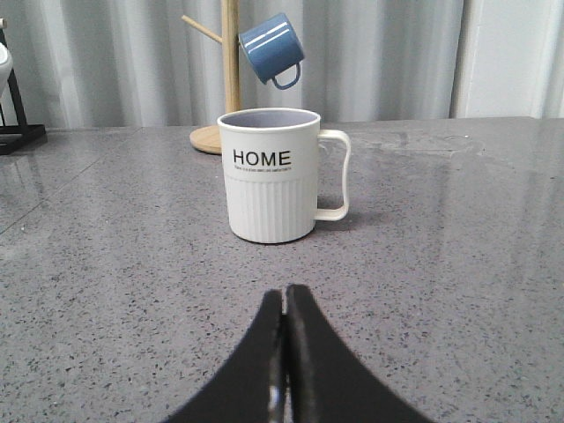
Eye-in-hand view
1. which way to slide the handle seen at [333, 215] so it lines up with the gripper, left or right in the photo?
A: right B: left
B
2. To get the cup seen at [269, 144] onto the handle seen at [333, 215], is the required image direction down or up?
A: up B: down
B
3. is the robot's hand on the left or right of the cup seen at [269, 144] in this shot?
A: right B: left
A
